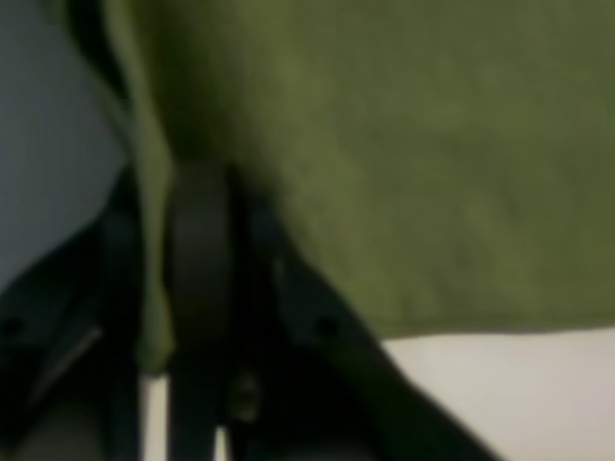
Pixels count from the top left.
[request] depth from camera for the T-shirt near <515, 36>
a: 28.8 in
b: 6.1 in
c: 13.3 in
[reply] b
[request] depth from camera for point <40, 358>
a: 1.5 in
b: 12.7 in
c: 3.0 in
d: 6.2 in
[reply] c
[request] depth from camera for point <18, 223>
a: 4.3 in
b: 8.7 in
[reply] a
